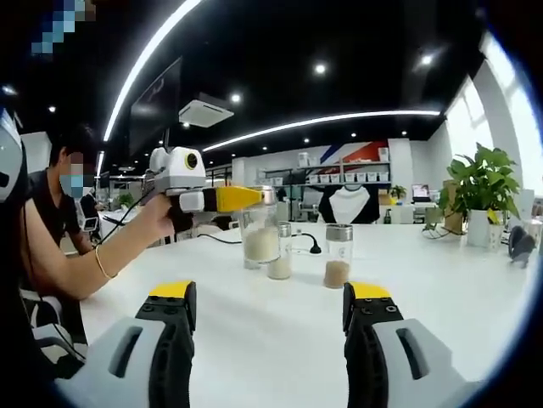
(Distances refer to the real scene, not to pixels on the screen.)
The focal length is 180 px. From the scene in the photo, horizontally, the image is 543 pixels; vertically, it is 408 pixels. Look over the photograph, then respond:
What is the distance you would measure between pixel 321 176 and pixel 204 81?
4.033m

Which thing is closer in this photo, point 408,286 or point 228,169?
point 408,286

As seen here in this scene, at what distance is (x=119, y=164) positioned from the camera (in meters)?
4.723

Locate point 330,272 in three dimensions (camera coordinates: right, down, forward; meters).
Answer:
(0.119, 0.133, 0.317)

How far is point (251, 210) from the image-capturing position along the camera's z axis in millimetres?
190

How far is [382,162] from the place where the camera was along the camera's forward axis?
405.9 centimetres

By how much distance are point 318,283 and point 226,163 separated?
577.1 cm

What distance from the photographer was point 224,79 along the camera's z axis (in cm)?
236.9

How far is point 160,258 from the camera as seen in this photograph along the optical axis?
47.0 centimetres

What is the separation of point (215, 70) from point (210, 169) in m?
3.942

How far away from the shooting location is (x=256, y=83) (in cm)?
259.4

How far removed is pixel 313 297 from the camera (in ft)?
0.940

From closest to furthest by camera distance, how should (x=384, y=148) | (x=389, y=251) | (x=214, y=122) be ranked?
1. (x=389, y=251)
2. (x=214, y=122)
3. (x=384, y=148)

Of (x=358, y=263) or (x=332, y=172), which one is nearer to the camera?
(x=358, y=263)

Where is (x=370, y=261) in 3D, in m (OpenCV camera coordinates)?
(0.277, 0.157, 0.416)

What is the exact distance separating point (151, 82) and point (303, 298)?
332.2 cm

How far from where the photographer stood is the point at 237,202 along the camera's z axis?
181 mm

